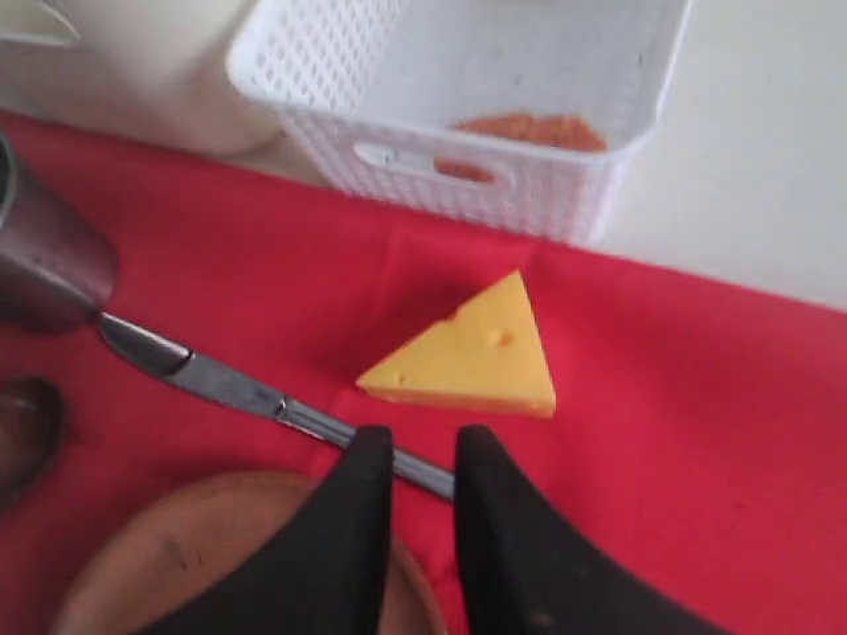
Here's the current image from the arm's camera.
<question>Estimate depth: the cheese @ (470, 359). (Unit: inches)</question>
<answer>9.0</answer>
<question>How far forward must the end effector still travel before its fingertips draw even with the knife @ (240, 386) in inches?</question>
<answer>5.5</answer>
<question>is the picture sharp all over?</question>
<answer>no, it's a bit soft overall and the dark gripper fingers at the bottom are blurry.</answer>
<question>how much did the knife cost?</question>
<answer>can't tell from the photo</answer>
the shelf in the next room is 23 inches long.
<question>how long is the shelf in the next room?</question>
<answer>it's 23 inches long.</answer>
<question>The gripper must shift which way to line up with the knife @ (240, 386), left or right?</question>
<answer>left</answer>
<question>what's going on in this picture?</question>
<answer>a dark gripper is over a red cloth with a yellow cheese wedge, a knife, a brown round dish and a metal container on it, and a white basket sits behind.</answer>
